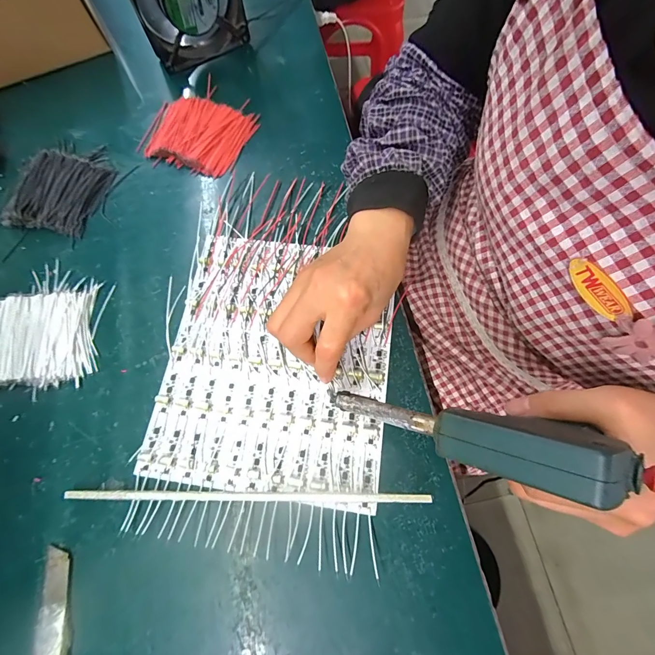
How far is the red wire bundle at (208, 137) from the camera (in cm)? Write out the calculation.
Edges: (157, 120), (242, 150)
Real size ≈ 10.5 cm
Size in the image = sqrt((242 - 157)^2 + (150 - 120)^2) = 90 px
Focal length ≈ 330 px
Depth = focal length * real size / size in the image = 330 * 10.5 / 90 = 38.5 cm
